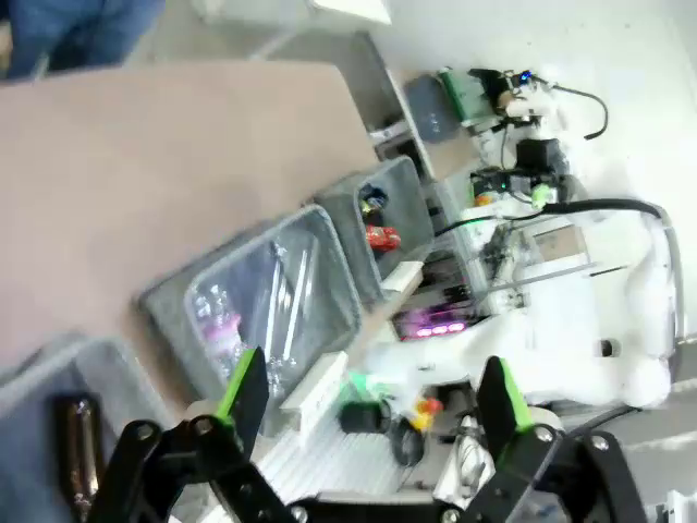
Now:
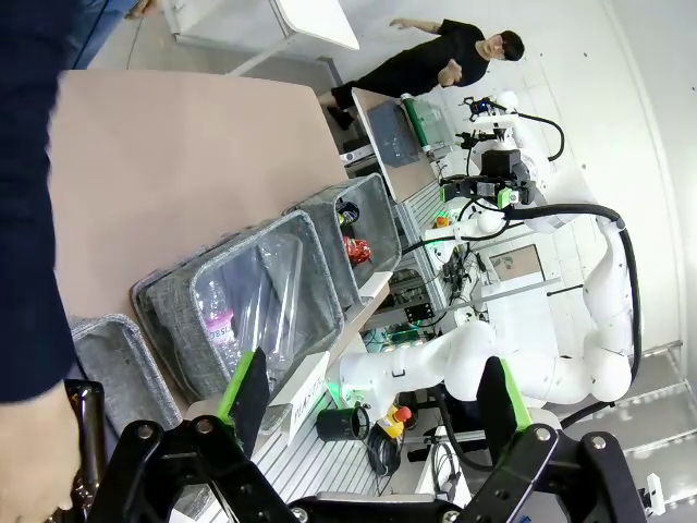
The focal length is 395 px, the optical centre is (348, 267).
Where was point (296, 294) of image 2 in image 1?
[312, 292]
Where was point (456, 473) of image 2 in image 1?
[481, 464]
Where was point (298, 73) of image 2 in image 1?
[334, 48]
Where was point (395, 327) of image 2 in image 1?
[432, 308]
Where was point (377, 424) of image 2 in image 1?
[401, 415]
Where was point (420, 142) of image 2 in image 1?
[460, 117]
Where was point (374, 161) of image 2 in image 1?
[411, 138]
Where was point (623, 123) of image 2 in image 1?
[668, 100]
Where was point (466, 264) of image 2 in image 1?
[509, 242]
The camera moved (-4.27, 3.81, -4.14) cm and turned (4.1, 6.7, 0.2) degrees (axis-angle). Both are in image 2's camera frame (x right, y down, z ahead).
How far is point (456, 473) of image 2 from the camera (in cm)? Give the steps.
In image 1: (481, 464)
Lens distortion: too large to triangulate
Estimated depth ≈ 123.3 cm
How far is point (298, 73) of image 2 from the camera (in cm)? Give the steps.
In image 1: (334, 48)
Lens distortion: too large to triangulate
Estimated depth ≈ 291.2 cm
